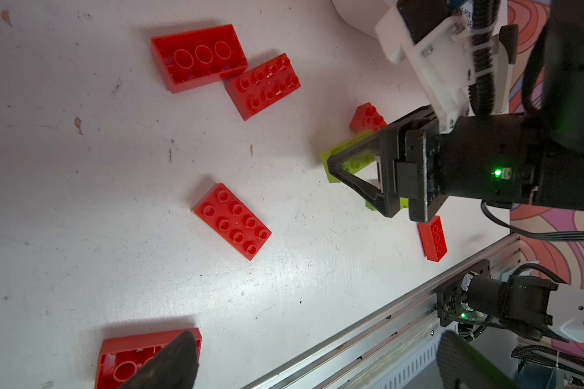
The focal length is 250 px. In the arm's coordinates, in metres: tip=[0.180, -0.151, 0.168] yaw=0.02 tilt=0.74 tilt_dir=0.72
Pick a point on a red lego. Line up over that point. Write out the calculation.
Red lego: at (201, 57)
Going straight down, the gripper lands at: (212, 263)
Offset right in the picture ~ -0.014 m
Offset up in the picture ~ 0.159 m
Picture right, in the arm's axes = (cos(yaw), sin(yaw)) = (cos(0.02), sin(0.02)) = (1.000, 0.020)
Picture up, in the arm's axes = (-sin(yaw), cos(yaw)) = (-0.020, 1.000)
Move = offset right * picture right + offset up * picture up = -0.014 * (1.000, 0.020) + 0.159 * (-0.020, 1.000) = (-0.017, 0.159) m
Target = tip + move = (0.180, -0.151) + (-0.017, 0.159) = (0.163, 0.008) m
Distance to move = sqrt((-0.017)**2 + 0.159**2) = 0.160 m
Lined up to begin with (within 0.02 m)? 0.160 >= 0.02, so no
